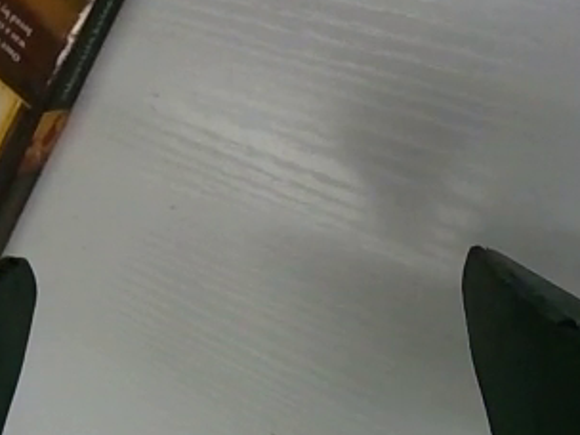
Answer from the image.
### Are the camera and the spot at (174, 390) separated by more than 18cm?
yes

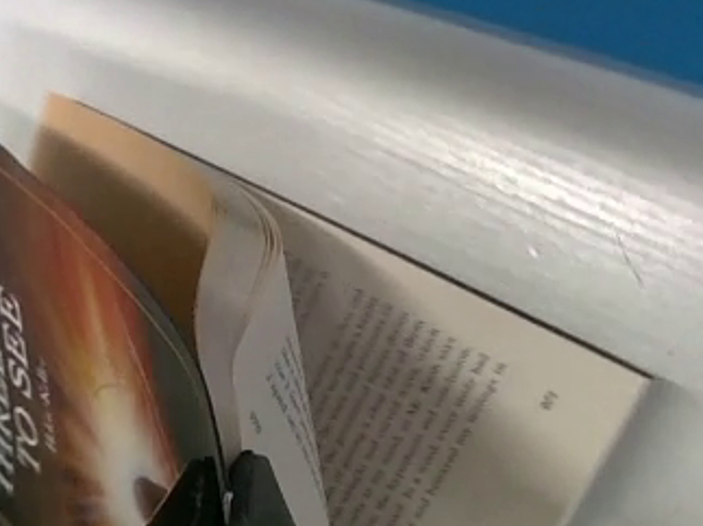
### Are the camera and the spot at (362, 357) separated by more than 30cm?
no

